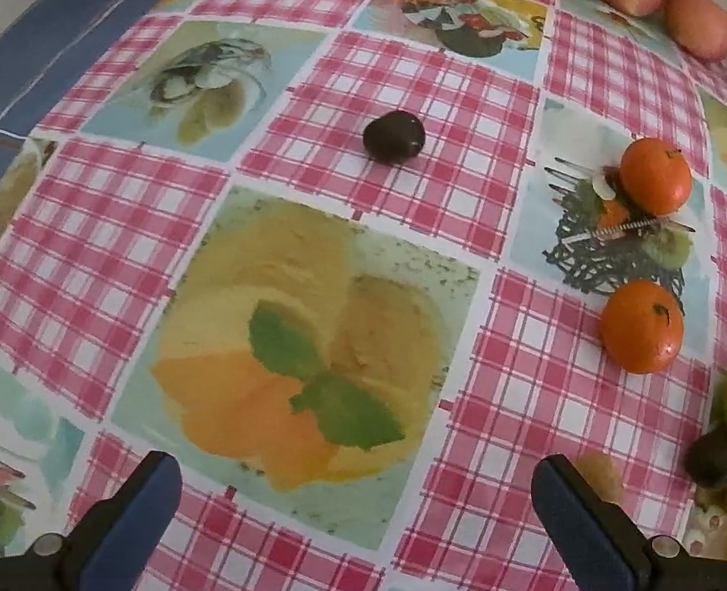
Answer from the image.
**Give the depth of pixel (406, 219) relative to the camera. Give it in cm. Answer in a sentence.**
In this image, the depth of pixel (406, 219) is roughly 17.6 cm.

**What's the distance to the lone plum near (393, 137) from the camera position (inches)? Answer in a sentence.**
Along the camera's viewing axis, the lone plum near (393, 137) is 6.8 in out.

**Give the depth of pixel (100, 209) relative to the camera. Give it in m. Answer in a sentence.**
The range from the camera to pixel (100, 209) is 0.179 m.

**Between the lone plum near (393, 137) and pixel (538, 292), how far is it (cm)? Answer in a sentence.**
The actual distance between pixel (538, 292) and the lone plum near (393, 137) is close to 8.9 cm.

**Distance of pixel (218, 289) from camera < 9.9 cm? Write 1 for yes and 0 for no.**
0

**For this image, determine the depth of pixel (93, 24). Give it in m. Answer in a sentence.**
Relative to the camera, pixel (93, 24) sits at a depth of 0.255 m.

